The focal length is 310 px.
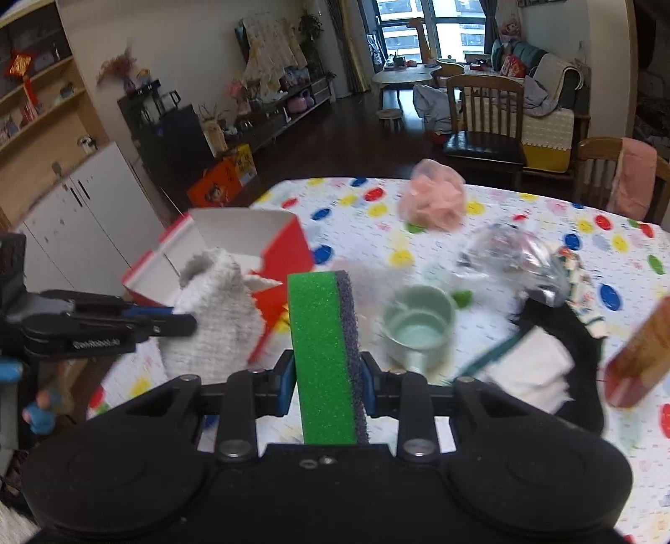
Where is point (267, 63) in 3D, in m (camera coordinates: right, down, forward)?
(-0.704, -2.550, 2.830)

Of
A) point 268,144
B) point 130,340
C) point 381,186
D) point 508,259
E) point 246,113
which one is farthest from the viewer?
point 268,144

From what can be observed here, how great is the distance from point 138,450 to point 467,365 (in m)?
0.36

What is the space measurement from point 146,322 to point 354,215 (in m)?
0.48

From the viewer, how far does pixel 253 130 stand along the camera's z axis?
269.1 cm

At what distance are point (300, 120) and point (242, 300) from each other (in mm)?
3989

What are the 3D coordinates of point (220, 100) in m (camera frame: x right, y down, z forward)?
(-1.081, -1.867, 2.570)

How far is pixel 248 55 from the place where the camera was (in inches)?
105.14

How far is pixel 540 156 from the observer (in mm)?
1431

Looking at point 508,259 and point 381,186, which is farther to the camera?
point 381,186

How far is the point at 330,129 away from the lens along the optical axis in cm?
312.9

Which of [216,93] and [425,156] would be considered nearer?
[425,156]

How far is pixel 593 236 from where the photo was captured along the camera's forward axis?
416 mm

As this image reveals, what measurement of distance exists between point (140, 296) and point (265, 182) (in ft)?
7.37

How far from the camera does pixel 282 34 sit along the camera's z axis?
290.4 cm

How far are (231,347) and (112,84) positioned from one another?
2514 millimetres

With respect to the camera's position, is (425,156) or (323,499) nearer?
(323,499)

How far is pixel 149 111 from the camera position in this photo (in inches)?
72.82

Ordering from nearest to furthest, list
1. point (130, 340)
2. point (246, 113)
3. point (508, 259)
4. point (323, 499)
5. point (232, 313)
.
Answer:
point (323, 499)
point (130, 340)
point (232, 313)
point (508, 259)
point (246, 113)

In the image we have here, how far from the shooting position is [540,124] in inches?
50.79

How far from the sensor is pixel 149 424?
58 mm

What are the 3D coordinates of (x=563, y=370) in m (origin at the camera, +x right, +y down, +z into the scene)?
(0.263, 0.093, 0.269)

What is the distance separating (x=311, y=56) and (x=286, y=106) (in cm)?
109.7
